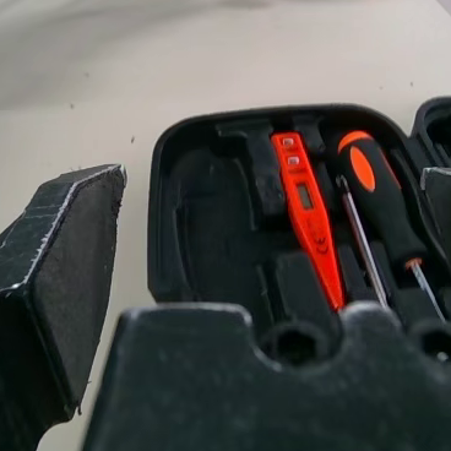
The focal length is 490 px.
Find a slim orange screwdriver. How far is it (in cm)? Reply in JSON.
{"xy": [300, 212], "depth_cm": 23.9}
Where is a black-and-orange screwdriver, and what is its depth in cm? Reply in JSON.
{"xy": [378, 188], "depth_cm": 25.1}
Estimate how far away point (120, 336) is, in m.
0.049
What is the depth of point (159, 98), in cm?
31.9
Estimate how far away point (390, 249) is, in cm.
23.1
